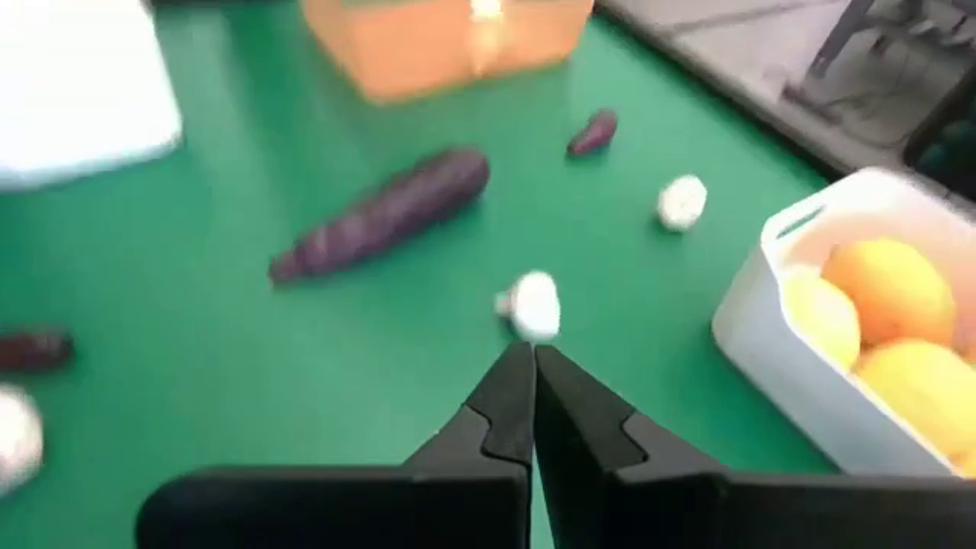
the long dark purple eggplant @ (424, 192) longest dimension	16 centimetres
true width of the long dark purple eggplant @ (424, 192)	3 centimetres
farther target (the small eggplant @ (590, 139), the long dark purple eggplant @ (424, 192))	The small eggplant
